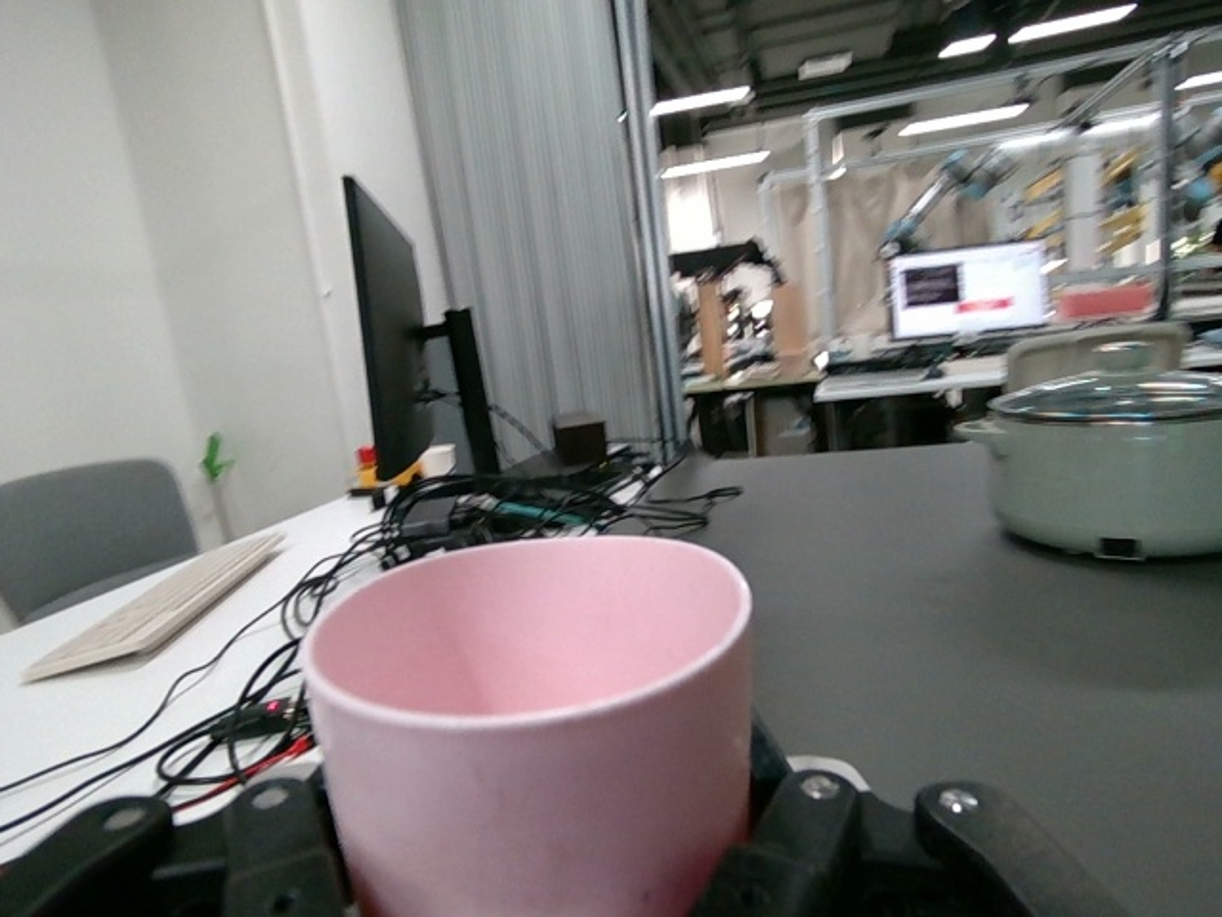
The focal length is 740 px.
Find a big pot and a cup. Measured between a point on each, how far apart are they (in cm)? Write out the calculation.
Big pot: pixel (1110, 449), depth ≈ 65.7 cm
Cup: pixel (604, 715), depth ≈ 8.8 cm
Offset in the image plane ≈ 44.5 cm
Depth offset = 65.7 − 8.8 = 56.9 cm
Distance = √(offset in the image plane² + depth offset²) = √(44.5² + 56.9²) = 72.2 cm
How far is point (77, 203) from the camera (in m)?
2.19
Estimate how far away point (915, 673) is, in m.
0.54
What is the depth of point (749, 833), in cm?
11.7
